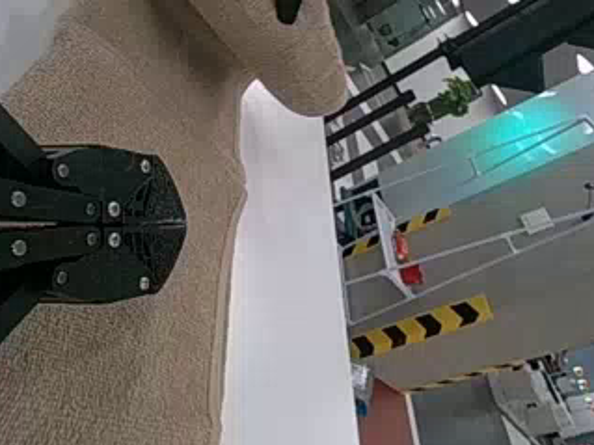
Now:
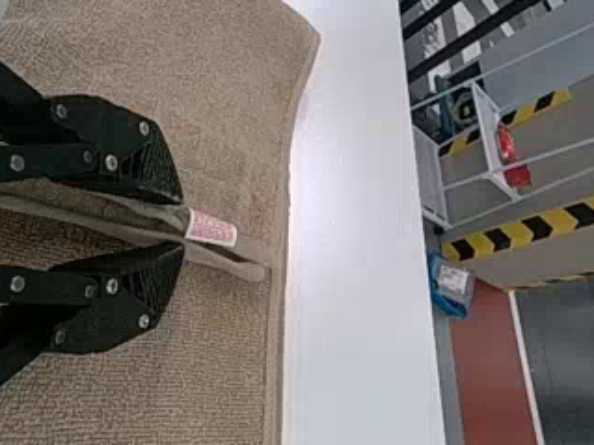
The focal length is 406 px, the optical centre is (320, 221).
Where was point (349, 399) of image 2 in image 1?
[279, 366]
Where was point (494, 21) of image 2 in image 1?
[387, 147]
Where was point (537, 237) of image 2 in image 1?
[429, 334]
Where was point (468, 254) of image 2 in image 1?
[368, 350]
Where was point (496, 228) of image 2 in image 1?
[393, 324]
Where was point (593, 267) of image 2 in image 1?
[477, 366]
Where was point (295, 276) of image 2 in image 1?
[238, 254]
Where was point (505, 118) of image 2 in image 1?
[400, 226]
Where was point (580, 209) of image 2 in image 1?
[463, 308]
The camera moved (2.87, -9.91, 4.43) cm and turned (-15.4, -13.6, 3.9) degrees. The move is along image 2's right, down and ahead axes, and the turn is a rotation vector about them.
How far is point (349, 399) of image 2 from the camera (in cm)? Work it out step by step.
Match in image 1: (279, 366)
Lens distortion: small
With the camera's turn undone = (279, 366) rotated by (15.4, 13.6, -3.9) degrees = (382, 250)
Disparity in y = 250 - 399 = -149 px
Pixels from centre = 250 - 221 = 29 px
Depth = (focal length · move down - pixels from centre · move ahead) / disparity = (406 · (-9.91) - 29 · 4.43) / (-149) = (-4023.46 - 128.47) / (-149) = -4151.93 / (-149) = 27.9 cm
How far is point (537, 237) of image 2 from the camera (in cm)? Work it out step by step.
Match in image 1: (429, 334)
Lens distortion: small
With the camera's turn undone = (429, 334) rotated by (15.4, 13.6, -3.9) degrees = (540, 216)
Disparity in y = 216 - 237 = -21 px
Pixels from centre = 216 - 221 = -5 px
Depth = (focal length · move down - pixels from centre · move ahead) / disparity = (406 · (-9.91) - (-5) · 4.43) / (-21) = (-4023.46 - (-22.15)) / (-21) = -4001.31 / (-21) = 190.5 cm
